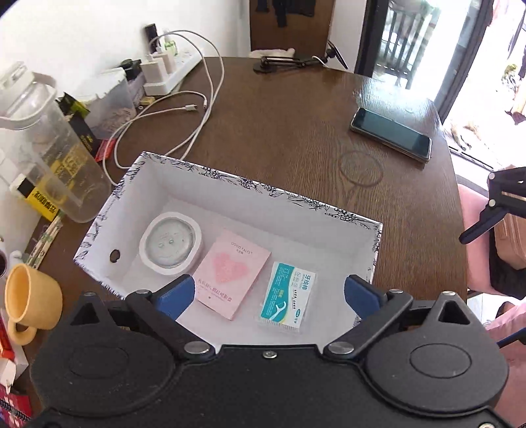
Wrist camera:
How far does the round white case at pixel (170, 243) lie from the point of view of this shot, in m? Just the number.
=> 0.274
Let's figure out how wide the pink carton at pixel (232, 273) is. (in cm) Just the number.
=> 6.4
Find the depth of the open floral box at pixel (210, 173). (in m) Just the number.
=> 0.248
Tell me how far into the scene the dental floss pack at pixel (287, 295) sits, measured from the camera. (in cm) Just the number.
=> 25.2
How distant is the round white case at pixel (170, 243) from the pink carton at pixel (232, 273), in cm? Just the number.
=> 8.3
